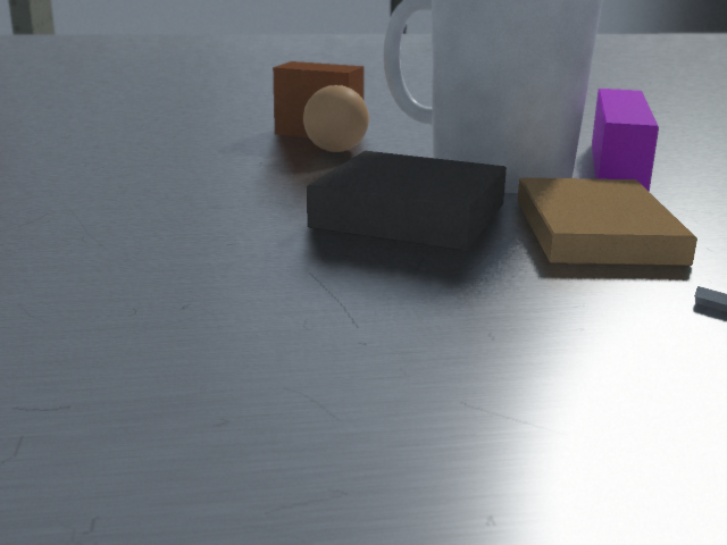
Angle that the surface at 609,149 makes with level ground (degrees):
90
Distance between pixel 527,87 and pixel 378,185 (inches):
3.9
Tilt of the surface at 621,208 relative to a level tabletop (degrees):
0
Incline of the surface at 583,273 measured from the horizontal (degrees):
0
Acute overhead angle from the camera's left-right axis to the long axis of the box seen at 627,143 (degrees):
77
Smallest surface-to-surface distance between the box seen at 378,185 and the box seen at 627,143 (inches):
2.4
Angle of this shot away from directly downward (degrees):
68
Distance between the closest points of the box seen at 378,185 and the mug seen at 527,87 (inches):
0.8
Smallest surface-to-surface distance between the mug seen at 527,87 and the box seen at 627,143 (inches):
0.4
